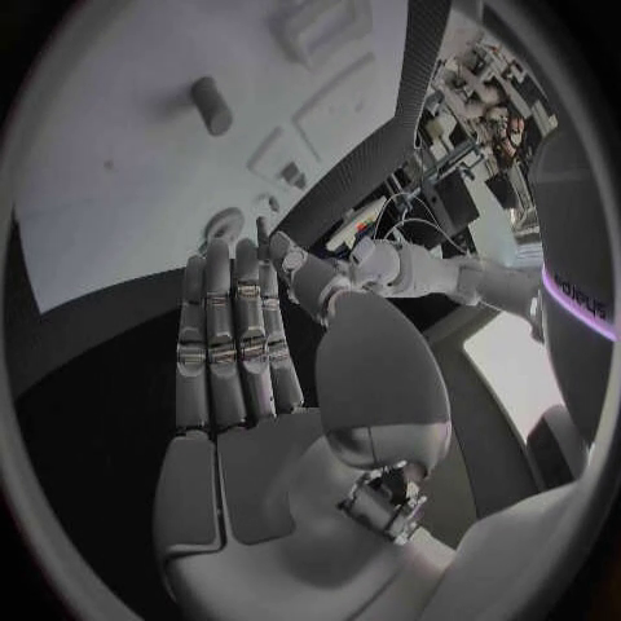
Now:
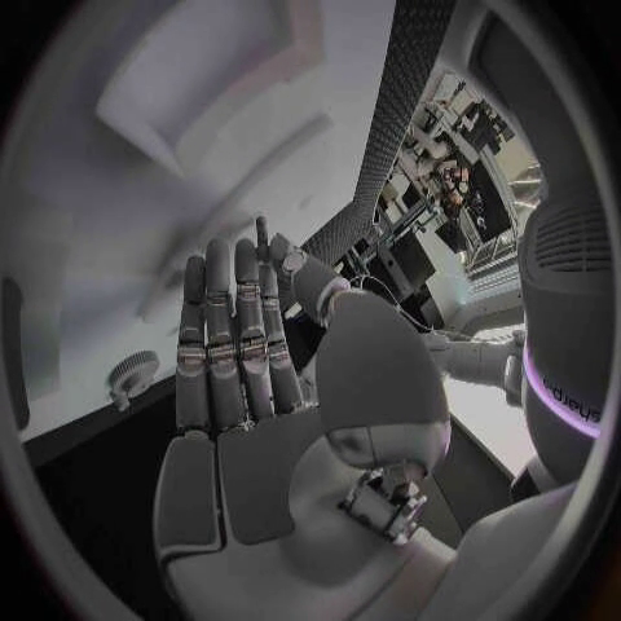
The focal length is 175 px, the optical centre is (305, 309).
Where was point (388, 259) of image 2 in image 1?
[432, 195]
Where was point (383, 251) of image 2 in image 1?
[427, 187]
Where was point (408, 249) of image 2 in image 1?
[452, 188]
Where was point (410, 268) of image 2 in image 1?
[454, 208]
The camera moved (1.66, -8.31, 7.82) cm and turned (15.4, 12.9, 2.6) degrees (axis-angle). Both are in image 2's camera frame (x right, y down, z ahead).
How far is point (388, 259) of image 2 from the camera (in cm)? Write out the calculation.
Same point in image 1: (432, 195)
Lens distortion: too large to triangulate
Depth ≈ 106.6 cm
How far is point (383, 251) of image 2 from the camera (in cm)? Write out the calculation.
Same point in image 1: (427, 187)
Lens distortion: too large to triangulate
Depth ≈ 106.8 cm
